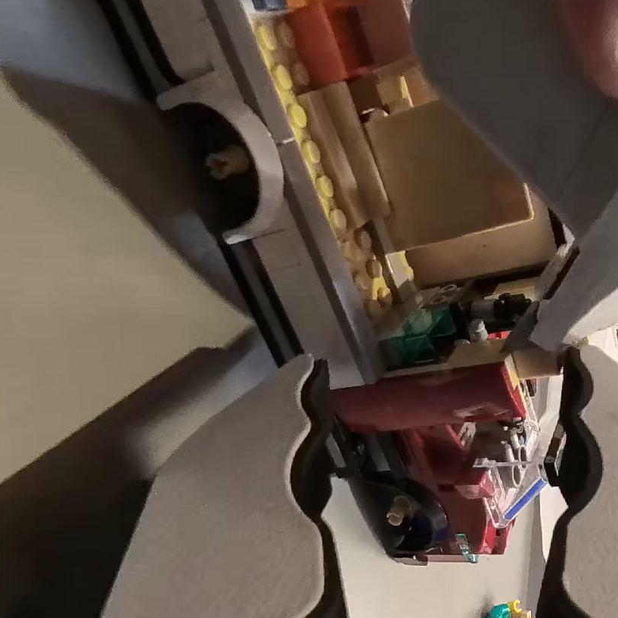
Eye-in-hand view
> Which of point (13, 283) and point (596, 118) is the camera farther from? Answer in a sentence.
My answer is point (13, 283).
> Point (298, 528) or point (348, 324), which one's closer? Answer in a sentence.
Point (298, 528) is closest.
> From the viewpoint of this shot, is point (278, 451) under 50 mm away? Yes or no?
no
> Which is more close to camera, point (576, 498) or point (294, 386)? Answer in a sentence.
Point (576, 498) is in front.
